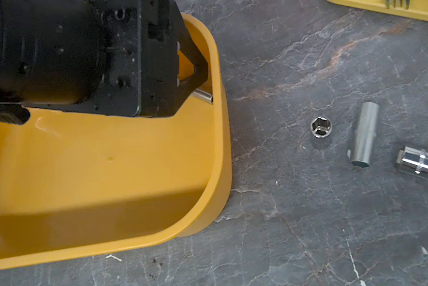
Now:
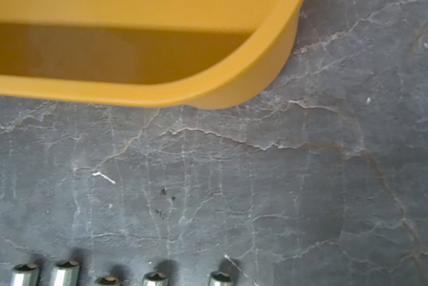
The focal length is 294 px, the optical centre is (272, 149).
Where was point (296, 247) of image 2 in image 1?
[242, 283]
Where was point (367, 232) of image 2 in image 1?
[285, 264]
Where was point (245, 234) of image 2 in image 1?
[209, 280]
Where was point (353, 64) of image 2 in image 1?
[265, 163]
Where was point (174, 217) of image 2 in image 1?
[162, 277]
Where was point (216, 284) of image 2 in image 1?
out of view
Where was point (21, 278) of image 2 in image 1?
out of view
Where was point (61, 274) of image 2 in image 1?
out of view
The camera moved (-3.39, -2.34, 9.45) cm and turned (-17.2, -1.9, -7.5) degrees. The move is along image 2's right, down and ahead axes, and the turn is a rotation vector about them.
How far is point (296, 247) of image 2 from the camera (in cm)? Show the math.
Same point in image 1: (242, 283)
Lens distortion: small, but non-square pixels can throw off triangulation
Depth by eye ~ 14.2 cm
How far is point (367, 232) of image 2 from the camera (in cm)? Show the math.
Same point in image 1: (285, 264)
Lens distortion: small, but non-square pixels can throw off triangulation
Depth by eye ~ 13.8 cm
